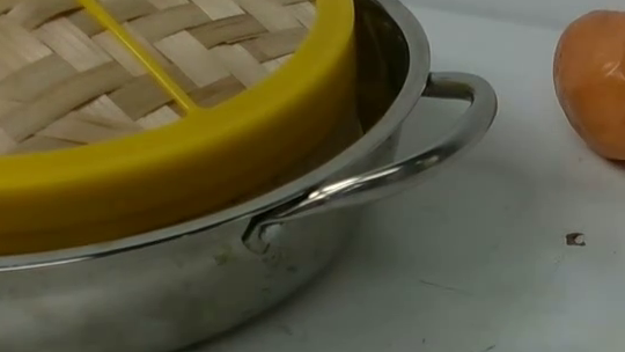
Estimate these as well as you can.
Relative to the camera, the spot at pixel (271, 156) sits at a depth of 12.7 in.
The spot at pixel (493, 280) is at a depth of 14.9 in.
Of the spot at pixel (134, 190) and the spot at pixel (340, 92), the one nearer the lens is the spot at pixel (134, 190).
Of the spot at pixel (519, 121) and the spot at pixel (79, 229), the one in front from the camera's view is the spot at pixel (79, 229).
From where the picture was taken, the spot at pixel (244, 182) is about 12.6 in away.
